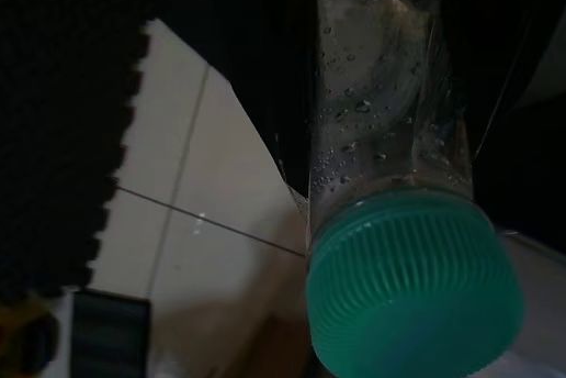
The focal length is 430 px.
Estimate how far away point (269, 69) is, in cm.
6.9
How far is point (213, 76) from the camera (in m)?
0.65
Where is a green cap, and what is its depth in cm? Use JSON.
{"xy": [414, 298], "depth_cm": 5.6}
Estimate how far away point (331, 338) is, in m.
0.06
